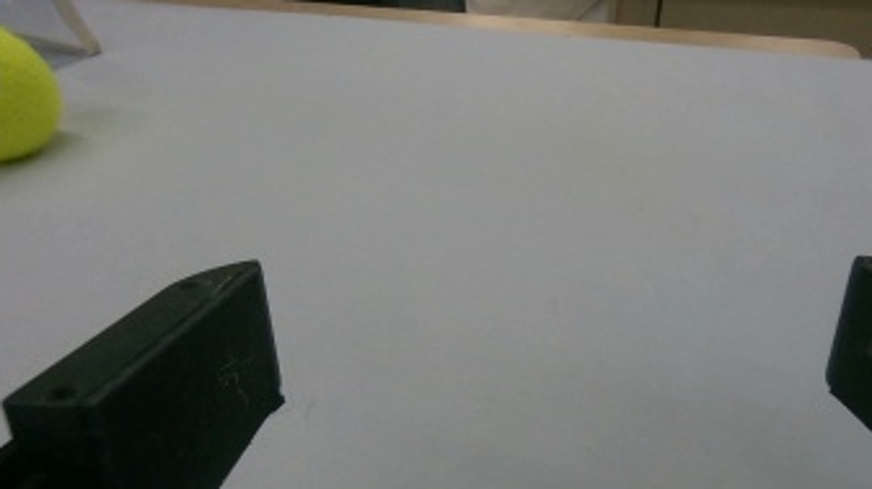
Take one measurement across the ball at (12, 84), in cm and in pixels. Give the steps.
Real size ≈ 6.0 cm
Opposite edges: (12, 32), (12, 159)
Size in pixels = 159 − 32 = 127 px
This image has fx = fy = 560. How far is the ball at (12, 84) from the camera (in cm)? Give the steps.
Distance from the camera = focal length × real size ÷ size in pixels = 560 × 6.0 ÷ 127 = 26.5 cm
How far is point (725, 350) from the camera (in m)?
0.17
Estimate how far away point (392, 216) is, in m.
0.23
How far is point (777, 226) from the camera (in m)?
0.21
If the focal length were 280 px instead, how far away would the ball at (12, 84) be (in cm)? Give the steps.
Distance from the camera = focal length × real size ÷ size in pixels = 280 × 6.0 ÷ 127 = 13.2 cm
